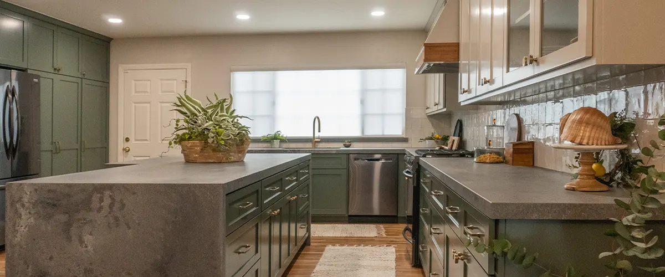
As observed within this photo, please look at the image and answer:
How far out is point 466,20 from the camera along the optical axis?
3.09 metres

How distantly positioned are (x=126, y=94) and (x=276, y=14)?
2662mm

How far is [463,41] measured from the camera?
10.6ft

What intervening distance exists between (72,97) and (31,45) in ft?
2.74

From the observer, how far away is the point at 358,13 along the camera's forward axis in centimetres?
496

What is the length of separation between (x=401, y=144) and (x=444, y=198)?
3740 millimetres

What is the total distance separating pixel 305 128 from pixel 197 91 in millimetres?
1555

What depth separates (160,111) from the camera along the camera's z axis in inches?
244

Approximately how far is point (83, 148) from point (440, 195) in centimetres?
501

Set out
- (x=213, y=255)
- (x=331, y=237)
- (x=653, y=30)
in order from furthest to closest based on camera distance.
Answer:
(x=331, y=237) → (x=213, y=255) → (x=653, y=30)

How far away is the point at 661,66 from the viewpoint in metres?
1.48

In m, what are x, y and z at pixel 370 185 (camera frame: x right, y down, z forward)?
(0.44, 0.54, 5.23)

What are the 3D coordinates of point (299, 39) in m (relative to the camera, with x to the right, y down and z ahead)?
(-0.43, -1.31, 5.95)

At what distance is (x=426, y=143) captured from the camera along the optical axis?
5766 millimetres

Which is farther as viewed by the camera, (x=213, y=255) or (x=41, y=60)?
(x=41, y=60)

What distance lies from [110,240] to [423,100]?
15.2ft

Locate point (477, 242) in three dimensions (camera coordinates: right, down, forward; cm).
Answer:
(40, 28, 123)

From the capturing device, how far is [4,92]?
409cm

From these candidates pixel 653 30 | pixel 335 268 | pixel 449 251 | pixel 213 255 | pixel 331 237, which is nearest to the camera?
pixel 653 30

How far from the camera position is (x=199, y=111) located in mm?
2879

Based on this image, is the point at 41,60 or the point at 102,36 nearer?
the point at 41,60

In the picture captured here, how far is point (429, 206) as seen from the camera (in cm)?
272

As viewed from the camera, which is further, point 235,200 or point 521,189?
point 235,200
